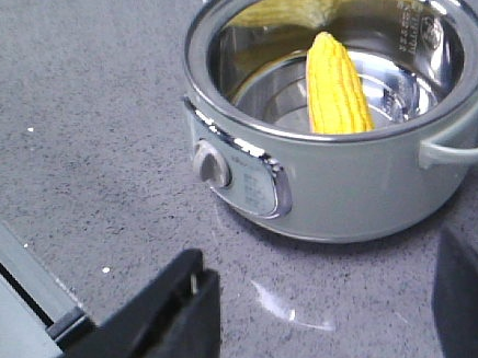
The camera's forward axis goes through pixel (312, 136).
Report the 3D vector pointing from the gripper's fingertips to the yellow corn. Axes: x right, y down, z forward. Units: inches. (0.6, -2.7, 12.7)
